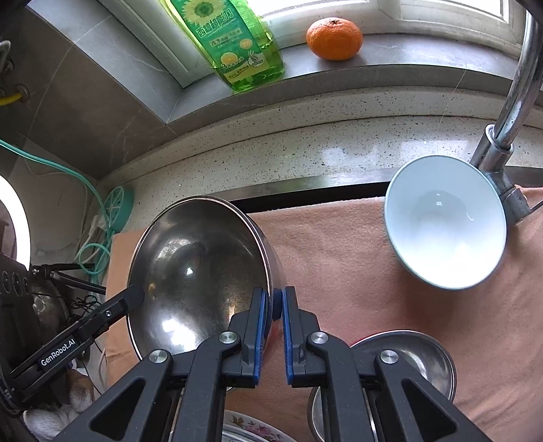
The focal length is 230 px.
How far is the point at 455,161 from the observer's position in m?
0.14

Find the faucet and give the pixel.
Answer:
[506,134]

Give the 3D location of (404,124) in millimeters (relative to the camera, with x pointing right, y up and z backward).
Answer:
(192, 143, -266)

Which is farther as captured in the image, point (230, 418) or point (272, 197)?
point (272, 197)

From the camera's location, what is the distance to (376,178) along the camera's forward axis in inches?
9.94

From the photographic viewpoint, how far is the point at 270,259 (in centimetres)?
12.3

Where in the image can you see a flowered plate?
(250, 435)

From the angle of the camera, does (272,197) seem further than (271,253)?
Yes

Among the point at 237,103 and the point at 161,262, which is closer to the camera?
the point at 161,262

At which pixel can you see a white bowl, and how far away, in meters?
(448, 222), 0.154 meters

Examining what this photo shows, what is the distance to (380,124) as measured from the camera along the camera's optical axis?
280 millimetres

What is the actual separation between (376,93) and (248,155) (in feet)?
0.71

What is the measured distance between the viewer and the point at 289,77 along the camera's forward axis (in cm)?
26.0

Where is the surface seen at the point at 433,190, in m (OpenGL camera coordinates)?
(0.138, 0.029, -0.156)

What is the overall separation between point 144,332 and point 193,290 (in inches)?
2.34

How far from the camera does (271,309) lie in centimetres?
11.0

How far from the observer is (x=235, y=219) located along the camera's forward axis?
0.15 m

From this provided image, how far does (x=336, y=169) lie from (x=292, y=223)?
103mm

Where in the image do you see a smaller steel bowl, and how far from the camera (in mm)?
(415, 358), 112 mm

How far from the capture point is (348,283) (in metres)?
0.19

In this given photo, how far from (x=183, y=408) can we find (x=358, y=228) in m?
0.21
